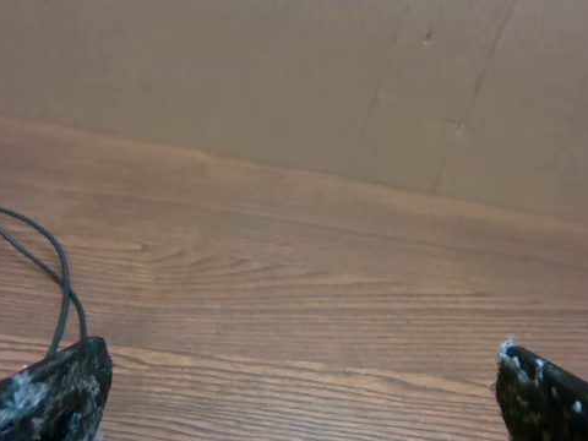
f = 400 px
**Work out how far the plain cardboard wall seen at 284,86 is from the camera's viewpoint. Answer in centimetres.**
The camera is 56.0 cm from the plain cardboard wall seen at 284,86.

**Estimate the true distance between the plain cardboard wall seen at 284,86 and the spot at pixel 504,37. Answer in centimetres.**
It comes to 31.3 cm.

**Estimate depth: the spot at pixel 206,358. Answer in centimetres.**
It's about 29.0 cm away.

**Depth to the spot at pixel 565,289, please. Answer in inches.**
Close to 18.8 in.

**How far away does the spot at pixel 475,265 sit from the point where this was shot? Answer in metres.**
0.482 m from the camera.

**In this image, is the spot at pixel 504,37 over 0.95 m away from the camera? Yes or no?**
No.

